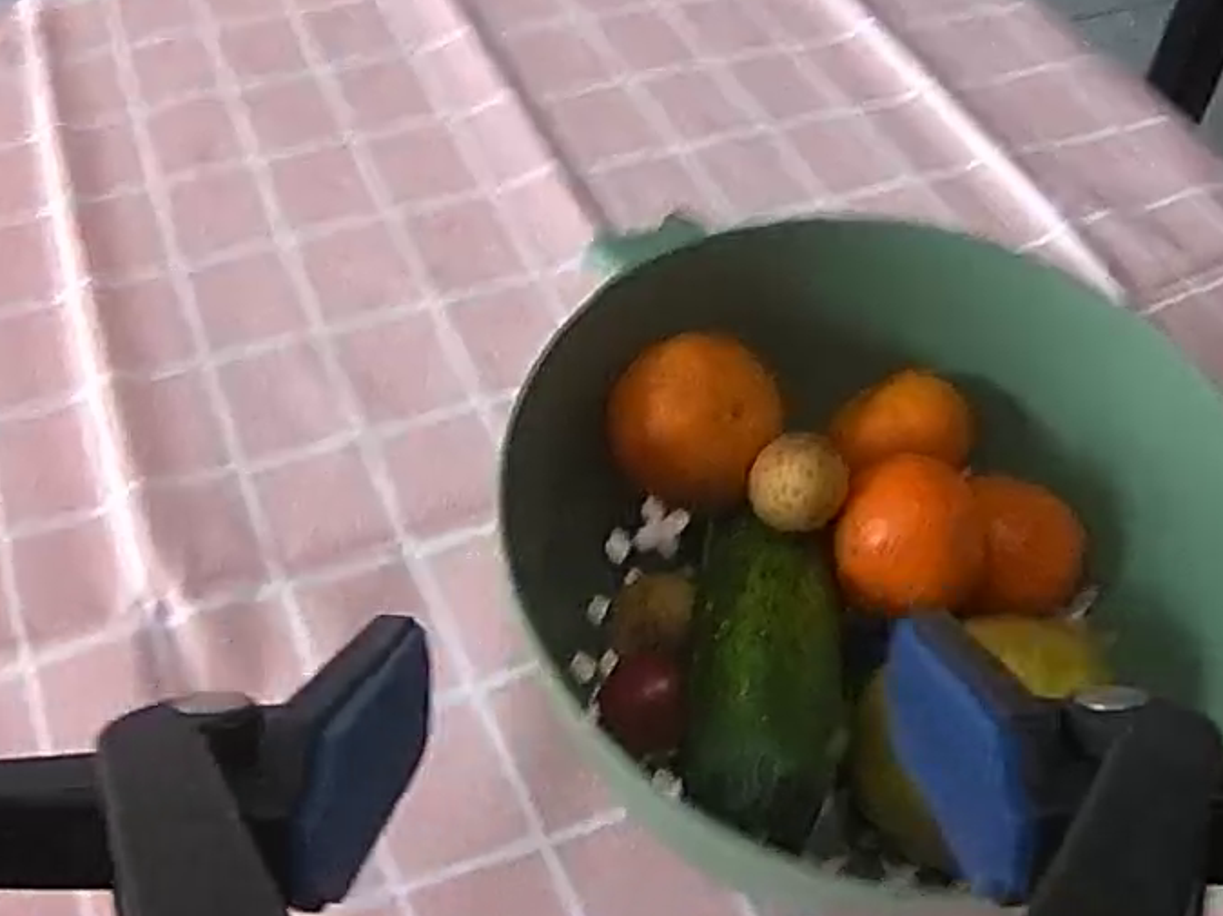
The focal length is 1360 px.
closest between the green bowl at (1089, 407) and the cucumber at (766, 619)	cucumber
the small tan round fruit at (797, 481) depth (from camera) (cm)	33.1
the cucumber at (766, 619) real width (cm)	3.5
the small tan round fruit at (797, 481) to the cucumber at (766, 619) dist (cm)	3.9
